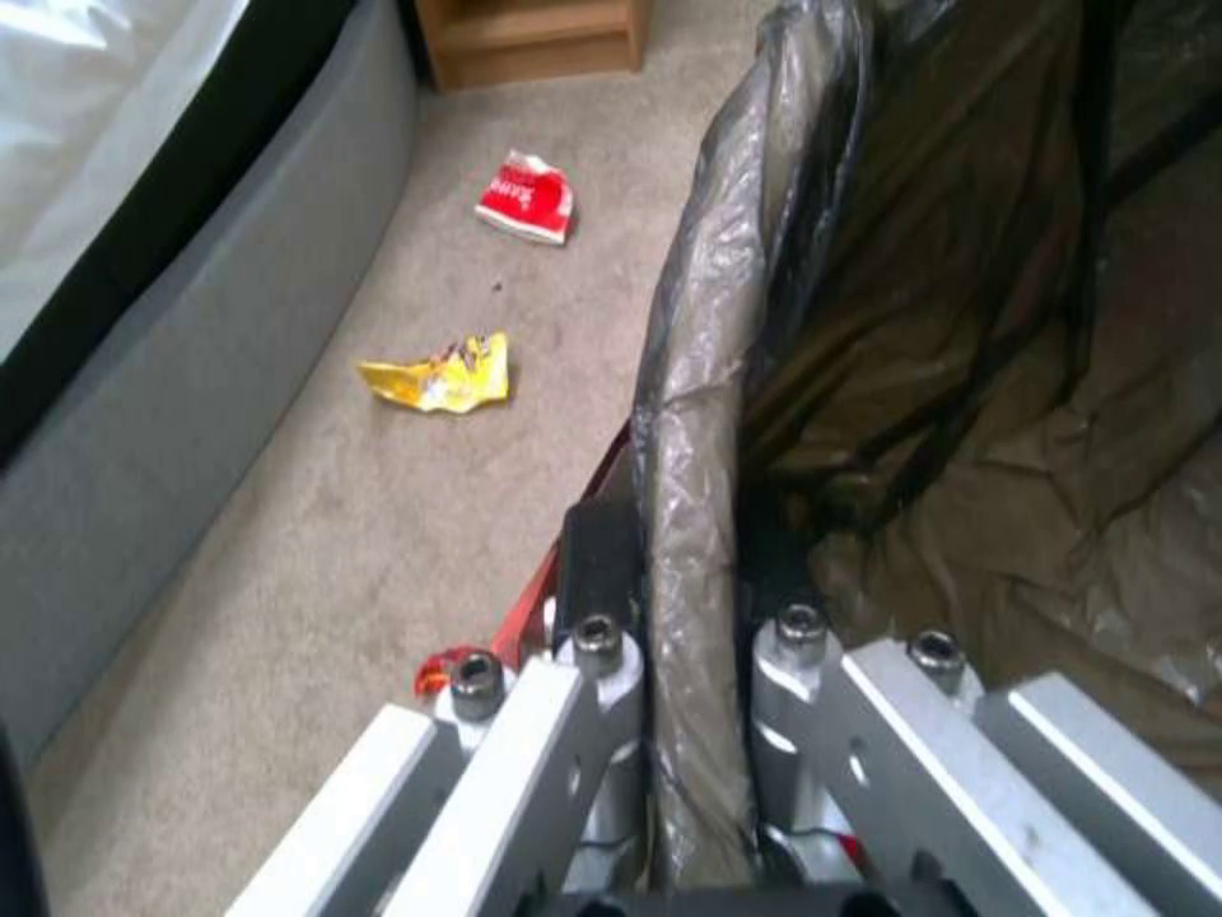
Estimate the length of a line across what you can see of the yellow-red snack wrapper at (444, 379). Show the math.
Real span ≈ 18.0 cm
Endpoints: (379, 395), (506, 365)
Span in pixels = √((506 - 379)² + (395 - 365)²) = 130 px
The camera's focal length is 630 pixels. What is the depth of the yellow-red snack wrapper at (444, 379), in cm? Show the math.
Distance from the camera = focal length · real span / span in pixels = 630 · 18.0 / 130 = 87.2 cm
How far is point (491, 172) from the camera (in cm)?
114.6
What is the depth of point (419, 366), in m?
0.86
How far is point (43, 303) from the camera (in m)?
0.56
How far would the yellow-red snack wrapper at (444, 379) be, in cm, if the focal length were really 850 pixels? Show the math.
Distance from the camera = focal length · real span / span in pixels = 850 · 18.0 / 130 = 117.7 cm
